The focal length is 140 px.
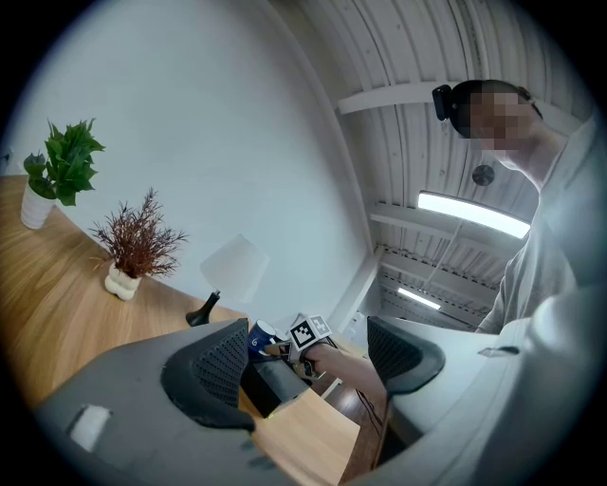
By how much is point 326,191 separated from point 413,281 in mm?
3189

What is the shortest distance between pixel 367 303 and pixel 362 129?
3.64 m

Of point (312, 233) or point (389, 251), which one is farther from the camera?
point (389, 251)

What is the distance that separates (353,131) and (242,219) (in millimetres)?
1684

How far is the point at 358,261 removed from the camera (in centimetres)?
258.4

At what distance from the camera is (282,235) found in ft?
4.24

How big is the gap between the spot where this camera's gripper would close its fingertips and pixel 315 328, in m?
0.26

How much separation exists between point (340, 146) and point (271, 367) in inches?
78.54

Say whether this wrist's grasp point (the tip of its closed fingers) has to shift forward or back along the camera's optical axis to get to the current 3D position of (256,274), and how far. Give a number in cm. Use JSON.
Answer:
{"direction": "forward", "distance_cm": 34.6}

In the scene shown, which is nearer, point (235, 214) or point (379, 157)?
point (235, 214)

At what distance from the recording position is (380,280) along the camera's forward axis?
363.8 cm

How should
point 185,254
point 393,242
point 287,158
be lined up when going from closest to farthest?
point 185,254 < point 287,158 < point 393,242

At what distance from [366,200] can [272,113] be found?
171.3 cm

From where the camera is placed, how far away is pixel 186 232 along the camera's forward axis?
2.551ft

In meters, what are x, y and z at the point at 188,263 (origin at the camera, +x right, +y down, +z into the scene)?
(-0.789, 0.136, 0.812)

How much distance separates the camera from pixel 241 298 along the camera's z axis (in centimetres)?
40.9

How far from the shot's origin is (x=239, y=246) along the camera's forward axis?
0.42m

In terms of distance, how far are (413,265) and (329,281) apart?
6.652ft

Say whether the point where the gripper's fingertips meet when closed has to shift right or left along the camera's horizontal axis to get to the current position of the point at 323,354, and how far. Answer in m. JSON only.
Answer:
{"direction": "right", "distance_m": 0.037}

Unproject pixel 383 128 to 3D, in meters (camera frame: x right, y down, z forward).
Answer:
(0.964, -1.403, 1.337)

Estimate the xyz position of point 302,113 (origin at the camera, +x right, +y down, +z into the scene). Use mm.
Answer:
(-23, -1244, 1091)

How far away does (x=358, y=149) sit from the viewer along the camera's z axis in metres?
1.61

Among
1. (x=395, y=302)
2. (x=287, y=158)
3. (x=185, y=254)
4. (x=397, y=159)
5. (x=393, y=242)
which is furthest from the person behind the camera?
(x=395, y=302)

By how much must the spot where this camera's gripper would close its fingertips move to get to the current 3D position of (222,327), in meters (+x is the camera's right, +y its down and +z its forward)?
(-0.054, -0.006, -0.043)

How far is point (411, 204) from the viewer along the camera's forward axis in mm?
1879

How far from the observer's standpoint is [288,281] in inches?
57.98

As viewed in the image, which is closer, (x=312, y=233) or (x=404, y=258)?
(x=312, y=233)
